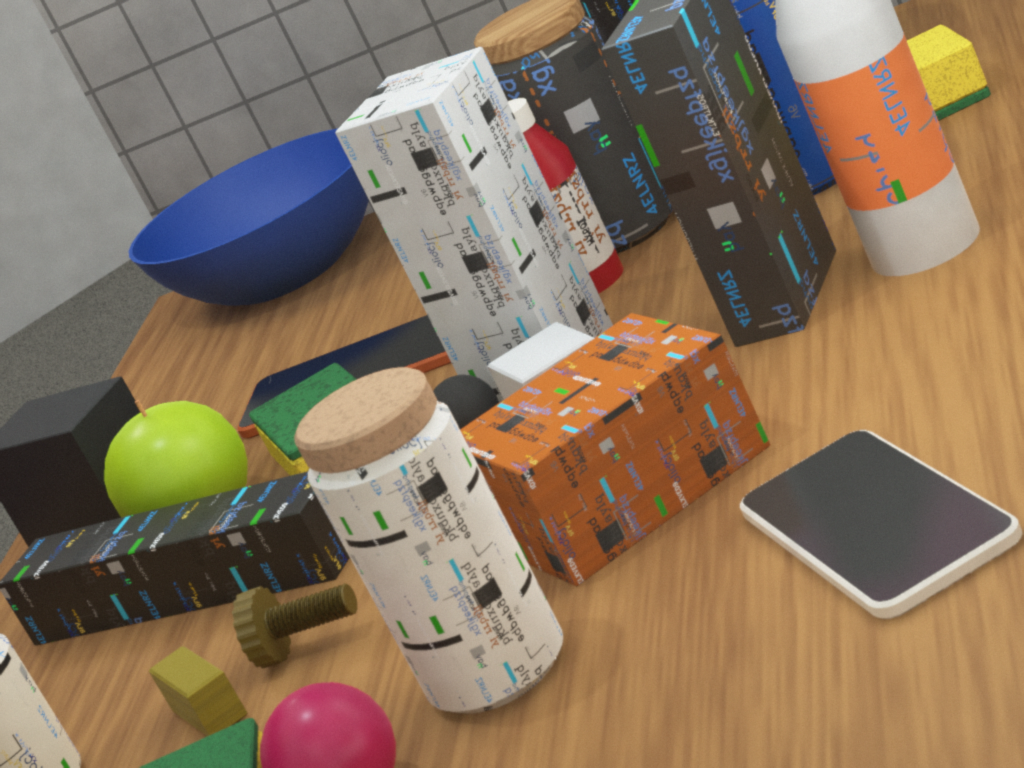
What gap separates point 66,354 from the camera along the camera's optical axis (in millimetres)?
4136

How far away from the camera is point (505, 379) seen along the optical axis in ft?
3.882

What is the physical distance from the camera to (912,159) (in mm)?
1155

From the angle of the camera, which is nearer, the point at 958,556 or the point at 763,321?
the point at 958,556

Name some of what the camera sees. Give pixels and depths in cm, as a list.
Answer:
- jar (579,110): 135.3 cm
- box (614,442): 103.7 cm

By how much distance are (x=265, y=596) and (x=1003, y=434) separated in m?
0.363

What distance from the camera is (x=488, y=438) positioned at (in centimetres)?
106.6

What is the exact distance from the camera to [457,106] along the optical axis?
46.73 inches

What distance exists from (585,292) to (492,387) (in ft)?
0.249

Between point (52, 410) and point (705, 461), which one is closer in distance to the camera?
point (705, 461)

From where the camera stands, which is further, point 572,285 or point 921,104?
point 572,285

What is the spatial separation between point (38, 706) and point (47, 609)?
6.75 inches

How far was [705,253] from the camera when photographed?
1.172 meters

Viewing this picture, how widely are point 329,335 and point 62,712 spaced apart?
0.403 m

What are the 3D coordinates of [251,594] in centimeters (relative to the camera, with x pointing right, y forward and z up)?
(-12.6, 109.5, -10.2)

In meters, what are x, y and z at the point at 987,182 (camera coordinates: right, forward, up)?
(0.261, 1.243, 0.111)

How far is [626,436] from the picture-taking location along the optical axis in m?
1.040

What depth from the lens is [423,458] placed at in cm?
92.9
